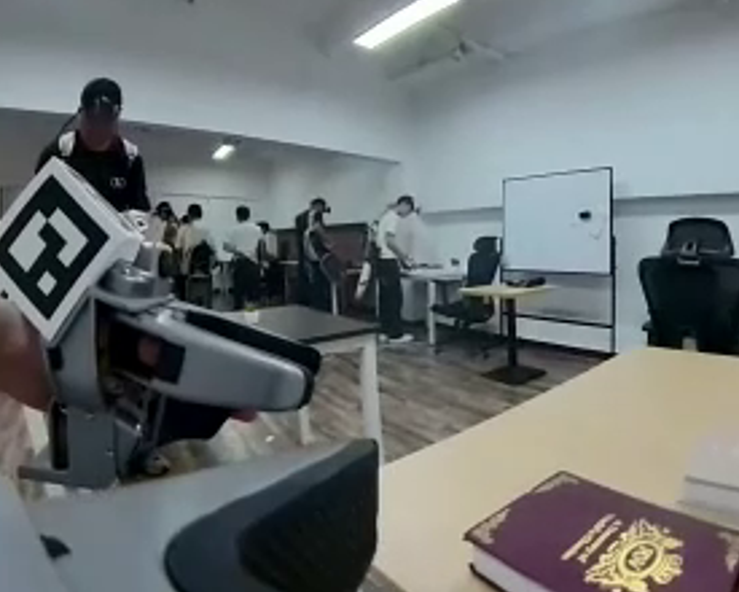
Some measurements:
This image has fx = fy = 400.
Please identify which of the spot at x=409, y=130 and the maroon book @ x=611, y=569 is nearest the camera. Should be the maroon book @ x=611, y=569.
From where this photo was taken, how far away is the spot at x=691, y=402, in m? 0.589 metres.
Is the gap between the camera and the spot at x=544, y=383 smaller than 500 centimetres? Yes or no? Yes.
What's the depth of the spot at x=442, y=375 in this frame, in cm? The camera is 331.4 centimetres from the spot at x=442, y=375.
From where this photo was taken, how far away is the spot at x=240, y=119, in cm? Around 420.6 centimetres.
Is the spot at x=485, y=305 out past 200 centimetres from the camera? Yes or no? Yes.
